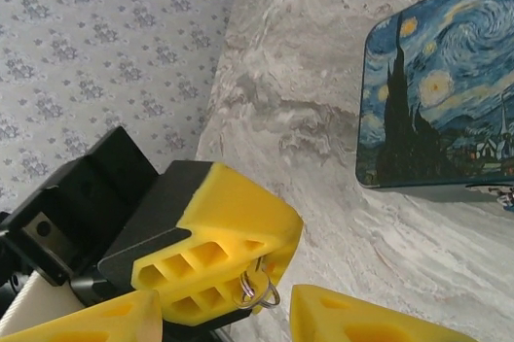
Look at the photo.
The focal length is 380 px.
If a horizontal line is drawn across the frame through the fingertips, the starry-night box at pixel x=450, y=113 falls above it.
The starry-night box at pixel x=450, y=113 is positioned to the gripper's right.
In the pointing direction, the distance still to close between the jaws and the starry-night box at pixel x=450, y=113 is 14.1 cm.
